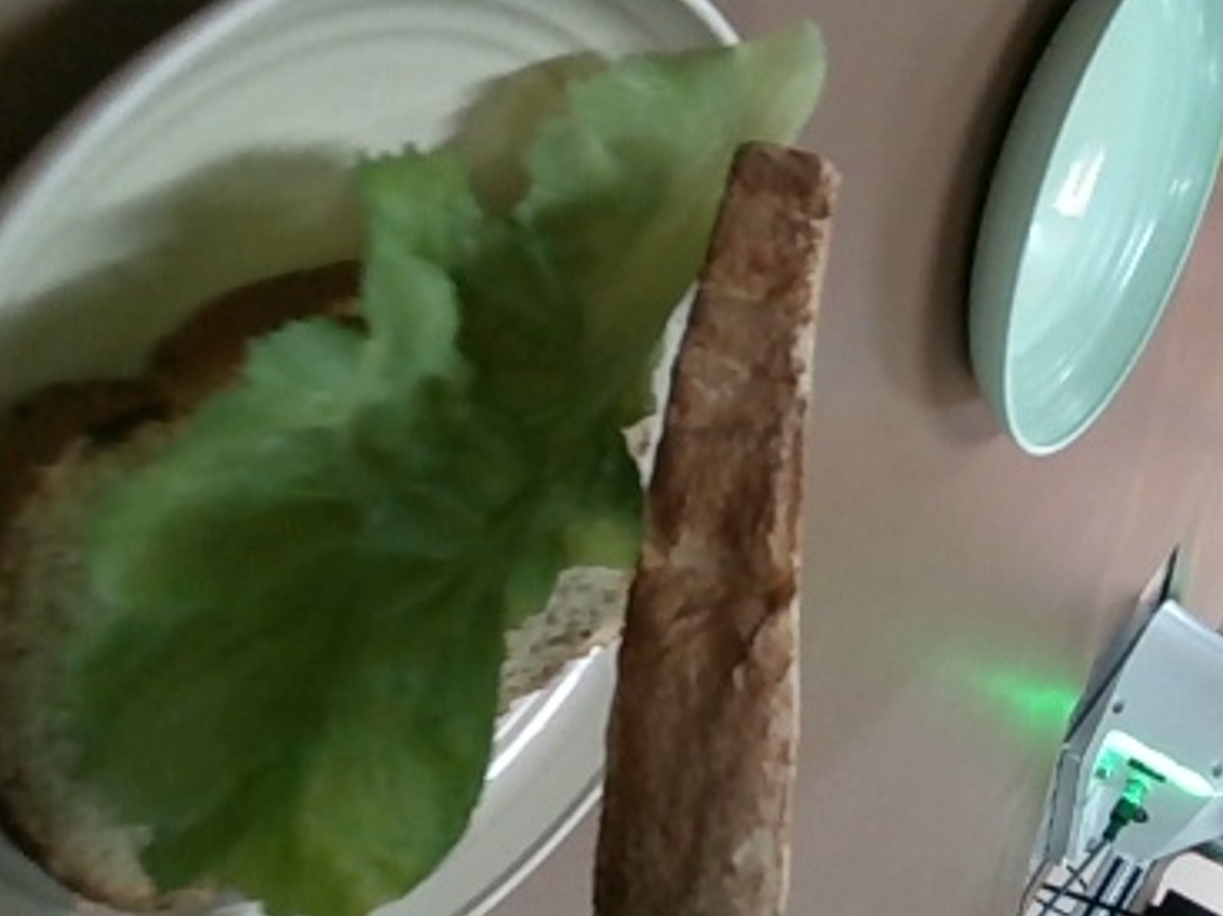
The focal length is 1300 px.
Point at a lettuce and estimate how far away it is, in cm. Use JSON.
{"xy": [308, 581], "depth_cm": 18.2}
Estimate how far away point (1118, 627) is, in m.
0.92
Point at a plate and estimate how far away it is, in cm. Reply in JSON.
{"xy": [198, 178], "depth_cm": 18.1}
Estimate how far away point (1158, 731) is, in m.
0.91
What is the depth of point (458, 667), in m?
0.18
